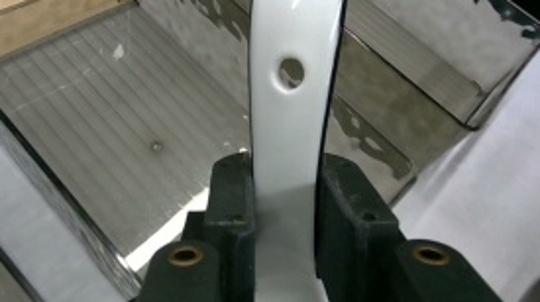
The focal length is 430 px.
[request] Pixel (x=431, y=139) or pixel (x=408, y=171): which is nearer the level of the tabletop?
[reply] Pixel (x=431, y=139)
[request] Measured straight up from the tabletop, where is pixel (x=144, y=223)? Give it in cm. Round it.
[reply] 0 cm
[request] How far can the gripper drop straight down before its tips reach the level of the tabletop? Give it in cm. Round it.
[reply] 16 cm
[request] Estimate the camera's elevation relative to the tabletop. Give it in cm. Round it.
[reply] 26 cm
